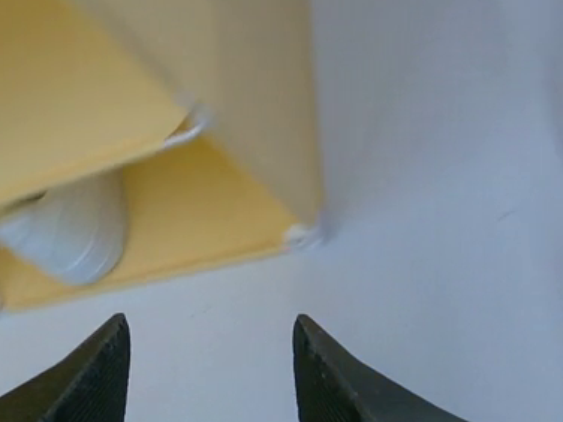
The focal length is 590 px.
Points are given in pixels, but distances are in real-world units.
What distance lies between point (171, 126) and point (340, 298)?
171 millimetres

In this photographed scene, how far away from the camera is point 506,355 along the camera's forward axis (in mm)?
344

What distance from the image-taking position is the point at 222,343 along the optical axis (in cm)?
42.3

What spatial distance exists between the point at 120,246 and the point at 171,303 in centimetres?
7.4

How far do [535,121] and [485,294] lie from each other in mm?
118

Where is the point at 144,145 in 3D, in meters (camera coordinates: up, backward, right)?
(0.034, -0.308, -0.073)

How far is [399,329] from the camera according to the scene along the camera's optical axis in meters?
0.374

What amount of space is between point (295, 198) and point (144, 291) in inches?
6.68

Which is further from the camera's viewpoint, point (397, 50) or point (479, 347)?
point (397, 50)

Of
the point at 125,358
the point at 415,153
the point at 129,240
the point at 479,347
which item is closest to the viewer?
the point at 125,358

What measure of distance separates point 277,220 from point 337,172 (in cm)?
5.6

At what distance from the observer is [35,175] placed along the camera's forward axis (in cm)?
33.7

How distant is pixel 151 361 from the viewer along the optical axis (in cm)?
44.2

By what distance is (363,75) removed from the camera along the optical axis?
0.470 metres

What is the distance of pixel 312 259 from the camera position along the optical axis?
0.421m

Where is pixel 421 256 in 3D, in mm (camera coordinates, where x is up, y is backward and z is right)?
(-30, -389, 89)

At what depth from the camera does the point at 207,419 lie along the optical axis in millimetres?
402

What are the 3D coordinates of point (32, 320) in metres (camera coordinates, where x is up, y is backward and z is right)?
(-0.102, -0.515, -0.230)

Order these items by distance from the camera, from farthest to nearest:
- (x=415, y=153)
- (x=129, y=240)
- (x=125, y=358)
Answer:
(x=129, y=240)
(x=415, y=153)
(x=125, y=358)

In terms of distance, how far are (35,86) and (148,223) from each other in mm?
160

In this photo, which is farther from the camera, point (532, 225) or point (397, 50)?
point (397, 50)

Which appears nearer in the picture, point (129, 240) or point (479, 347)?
point (479, 347)

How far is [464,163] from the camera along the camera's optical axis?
40.4 cm
